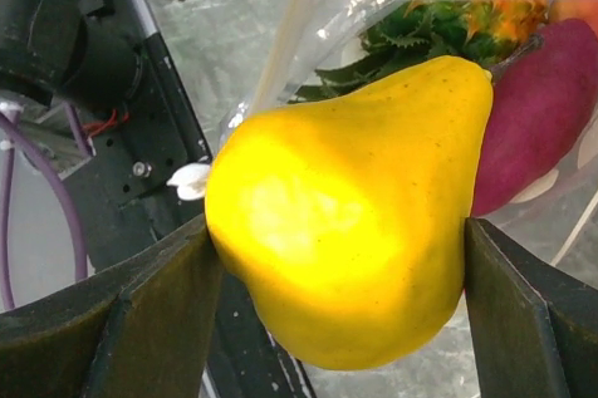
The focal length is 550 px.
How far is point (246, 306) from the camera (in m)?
0.37
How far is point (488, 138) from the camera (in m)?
0.24
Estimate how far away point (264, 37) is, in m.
0.41
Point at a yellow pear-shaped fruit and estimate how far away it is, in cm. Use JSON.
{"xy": [341, 181], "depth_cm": 12.1}
